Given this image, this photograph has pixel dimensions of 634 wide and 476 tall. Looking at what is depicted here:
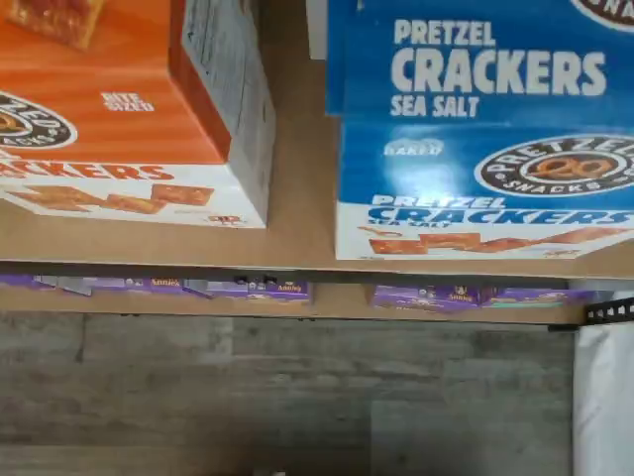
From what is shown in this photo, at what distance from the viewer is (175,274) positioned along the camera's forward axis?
1.319ft

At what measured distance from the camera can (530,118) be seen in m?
0.15

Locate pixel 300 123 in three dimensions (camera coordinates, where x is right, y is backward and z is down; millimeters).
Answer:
(-15, -364, -76)

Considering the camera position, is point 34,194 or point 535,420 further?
point 535,420

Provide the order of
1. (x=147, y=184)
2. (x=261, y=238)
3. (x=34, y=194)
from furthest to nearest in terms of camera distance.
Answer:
(x=261, y=238), (x=34, y=194), (x=147, y=184)

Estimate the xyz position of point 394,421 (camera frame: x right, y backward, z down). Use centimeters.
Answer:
(11.9, -102.9, 29.7)

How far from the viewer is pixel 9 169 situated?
0.811ft

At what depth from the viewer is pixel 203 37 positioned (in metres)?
0.18

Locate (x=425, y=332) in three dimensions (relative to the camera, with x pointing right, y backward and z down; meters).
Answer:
(0.176, -1.052, 0.148)

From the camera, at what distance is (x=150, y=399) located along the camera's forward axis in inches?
41.20

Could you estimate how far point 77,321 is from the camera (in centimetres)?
107.3

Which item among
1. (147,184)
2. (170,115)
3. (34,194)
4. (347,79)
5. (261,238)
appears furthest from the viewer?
(261,238)

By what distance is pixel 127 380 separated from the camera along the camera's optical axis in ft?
3.45

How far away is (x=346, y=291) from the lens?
1005mm

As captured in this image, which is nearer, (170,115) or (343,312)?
(170,115)

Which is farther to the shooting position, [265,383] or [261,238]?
[265,383]

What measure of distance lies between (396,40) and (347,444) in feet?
3.15

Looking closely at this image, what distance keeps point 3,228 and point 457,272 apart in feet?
0.89

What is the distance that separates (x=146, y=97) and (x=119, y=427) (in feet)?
3.25

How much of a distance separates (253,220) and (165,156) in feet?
0.39

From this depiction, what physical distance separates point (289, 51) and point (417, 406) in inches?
31.18

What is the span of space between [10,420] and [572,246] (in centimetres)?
105.0

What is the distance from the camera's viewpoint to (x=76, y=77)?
0.16 m
